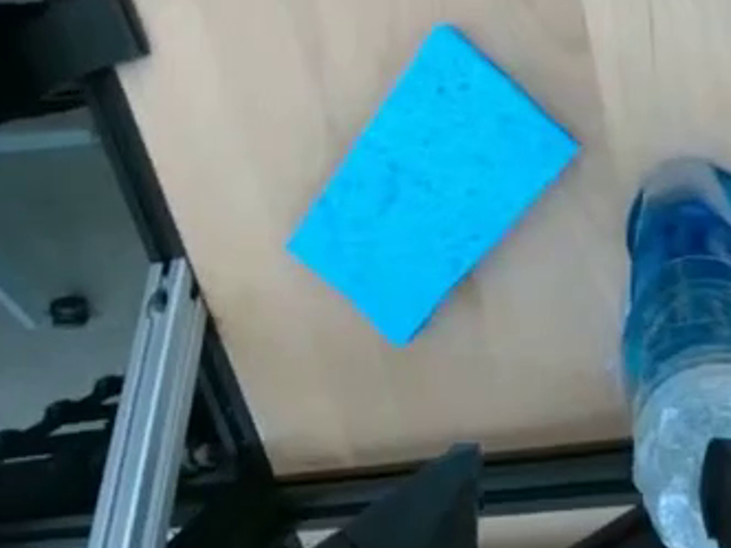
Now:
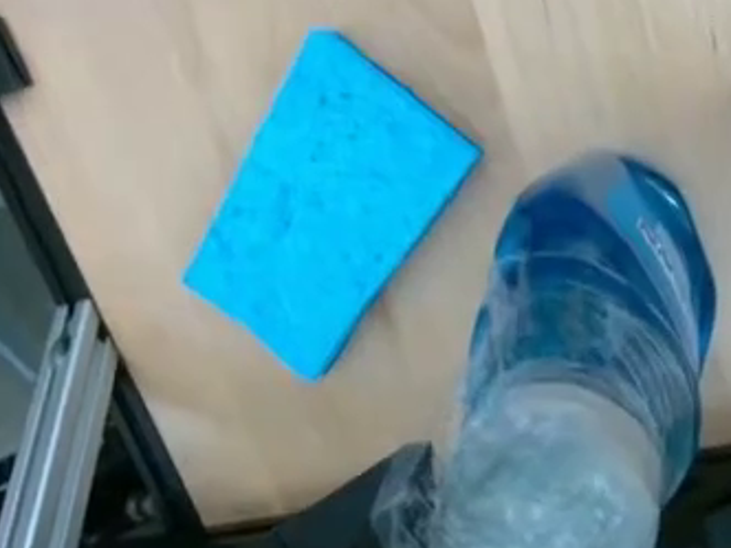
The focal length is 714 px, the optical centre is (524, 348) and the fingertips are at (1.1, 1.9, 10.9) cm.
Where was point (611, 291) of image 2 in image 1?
out of view
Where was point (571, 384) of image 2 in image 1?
out of view
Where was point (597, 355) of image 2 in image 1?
out of view
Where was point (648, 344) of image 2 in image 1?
out of view
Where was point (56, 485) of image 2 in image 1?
[156, 441]
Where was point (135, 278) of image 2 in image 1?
[235, 242]
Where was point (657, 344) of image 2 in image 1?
out of view
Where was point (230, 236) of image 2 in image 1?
[336, 208]
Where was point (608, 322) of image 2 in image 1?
out of view
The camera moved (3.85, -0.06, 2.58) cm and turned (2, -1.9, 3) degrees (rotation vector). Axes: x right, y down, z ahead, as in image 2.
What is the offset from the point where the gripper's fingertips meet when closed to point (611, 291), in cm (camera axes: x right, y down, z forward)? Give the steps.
Match in image 1: out of view, so can't triangulate
Depth ≈ 12.4 cm
Right of the camera = (x - centre x) · depth / focal length = (611 - 524) · 12.4 / 714 = 1.5 cm
Down from the camera = (y - centre y) · depth / focal length = (291 - 348) · 12.4 / 714 = -1.0 cm
Offset = (right, down, depth) - fingertips = (1.5, -1.0, 12.4) - (1.1, 1.9, 10.9) = (0.4, -2.9, 1.5) cm
Is that point where the fingertips would close? no
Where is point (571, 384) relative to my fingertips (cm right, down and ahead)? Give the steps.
Match in image 1: out of view, so can't triangulate
Depth ≈ 10.0 cm
Right of the camera = (x - centre x) · depth / focal length = (571 - 524) · 10.0 / 714 = 0.7 cm
Down from the camera = (y - centre y) · depth / focal length = (384 - 348) · 10.0 / 714 = 0.5 cm
Offset = (right, down, depth) - fingertips = (0.7, 0.5, 10.0) - (1.1, 1.9, 10.9) = (-0.4, -1.4, -0.9) cm
Is that point where the fingertips would close? maybe
